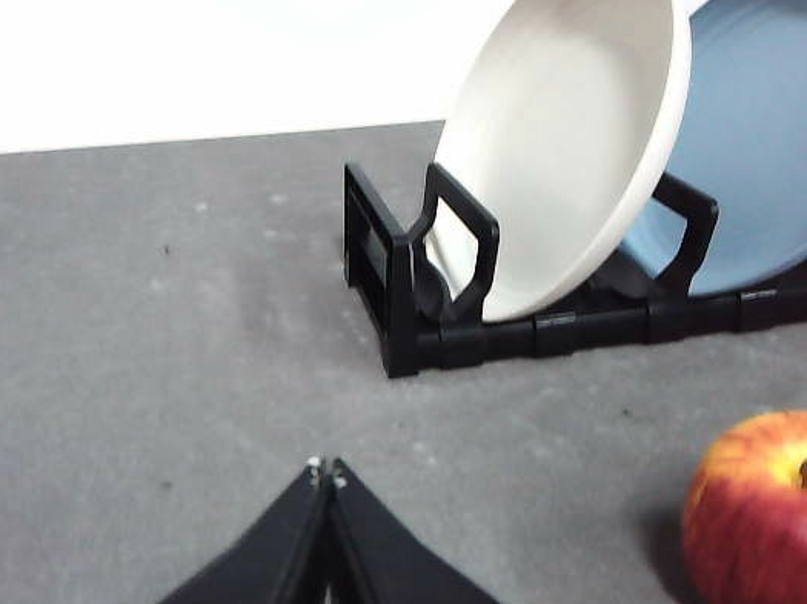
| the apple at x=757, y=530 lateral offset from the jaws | right: 13.1 cm |
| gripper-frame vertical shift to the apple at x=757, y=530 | down: 5.7 cm |
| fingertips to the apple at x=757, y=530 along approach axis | 6.5 cm |
